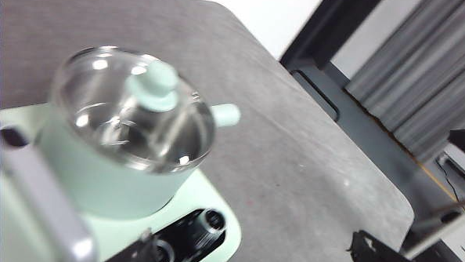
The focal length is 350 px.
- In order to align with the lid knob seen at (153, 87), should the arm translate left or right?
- Left.
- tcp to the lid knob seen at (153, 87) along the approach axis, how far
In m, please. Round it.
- 0.22 meters.
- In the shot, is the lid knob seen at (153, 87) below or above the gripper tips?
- Above.
